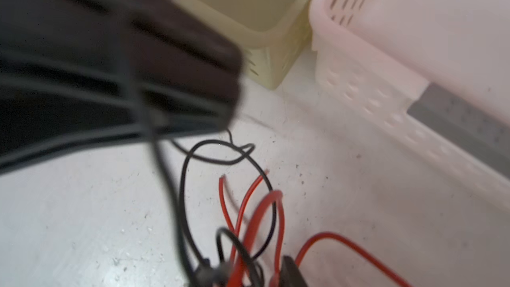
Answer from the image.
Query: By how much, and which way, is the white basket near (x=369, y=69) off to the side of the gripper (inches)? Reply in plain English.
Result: The lateral offset of the white basket from the gripper fingertips is 2.3 inches right.
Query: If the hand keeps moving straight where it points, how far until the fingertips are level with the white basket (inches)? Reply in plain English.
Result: Ignoring sideways offset, the white basket is ahead of the fingertips along the tool axis by 2.1 inches.
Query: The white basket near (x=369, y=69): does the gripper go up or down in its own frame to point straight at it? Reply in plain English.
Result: In the end effector's frame, the vertical direction toward the white basket near (x=369, y=69) is up.
